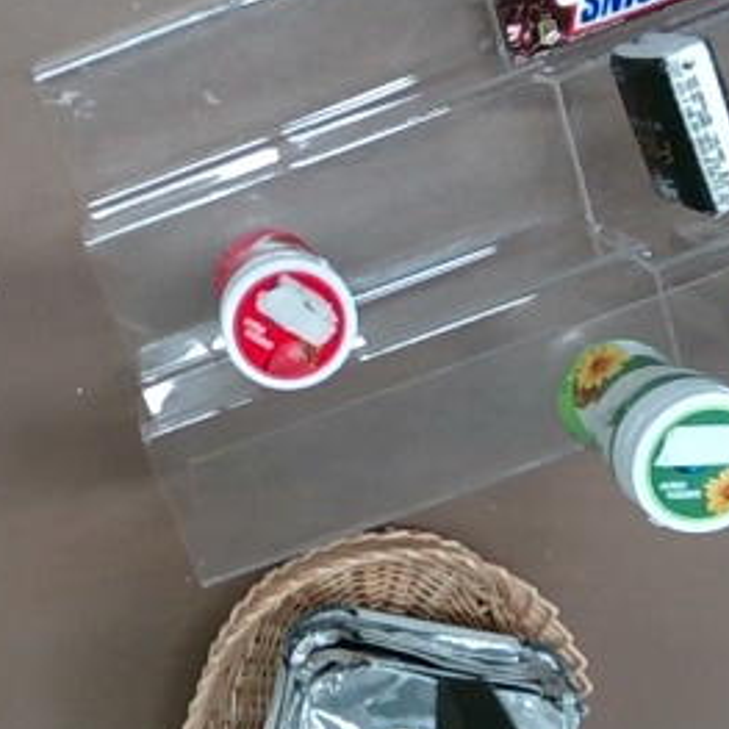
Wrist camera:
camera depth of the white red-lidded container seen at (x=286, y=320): 40.5 centimeters
